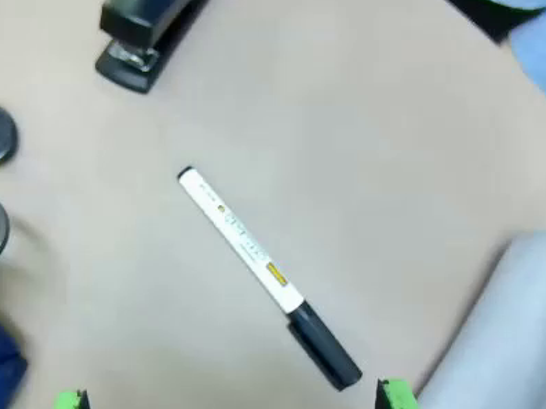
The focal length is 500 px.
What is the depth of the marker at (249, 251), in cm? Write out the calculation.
Real size: about 13.9 cm
Endpoints: (185, 168), (350, 383)
Apparent size = sqrt((350 - 185)^2 + (383 - 168)^2) = 271 px
Distance = focal length * real size / apparent size = 500 * 13.9 / 271 = 25.6 cm
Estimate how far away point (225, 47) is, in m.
0.26
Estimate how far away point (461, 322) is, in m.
0.26
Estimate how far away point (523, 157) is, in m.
0.28
